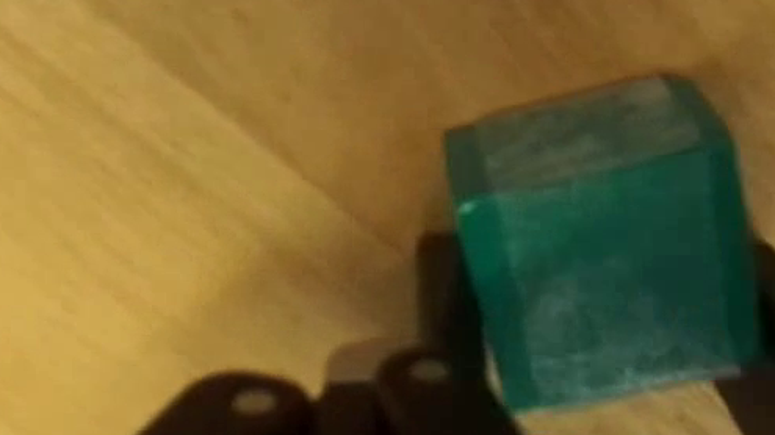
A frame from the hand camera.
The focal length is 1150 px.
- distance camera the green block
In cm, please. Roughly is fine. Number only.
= 14
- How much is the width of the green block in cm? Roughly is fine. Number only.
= 3
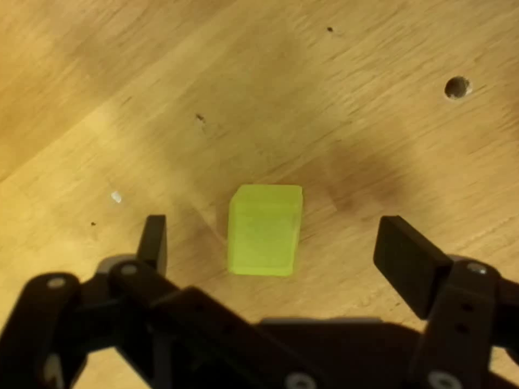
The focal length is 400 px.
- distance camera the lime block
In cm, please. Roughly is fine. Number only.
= 16
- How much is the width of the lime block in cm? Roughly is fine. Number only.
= 3
